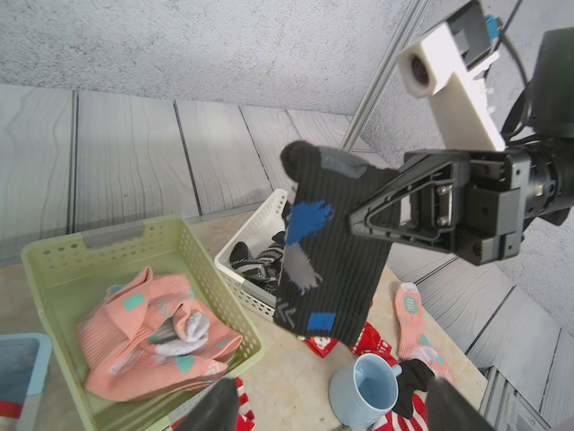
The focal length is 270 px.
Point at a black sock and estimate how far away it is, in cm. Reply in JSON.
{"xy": [326, 266], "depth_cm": 20.2}
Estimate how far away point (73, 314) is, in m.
0.392
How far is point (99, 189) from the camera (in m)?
0.448
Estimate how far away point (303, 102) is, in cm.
64.5
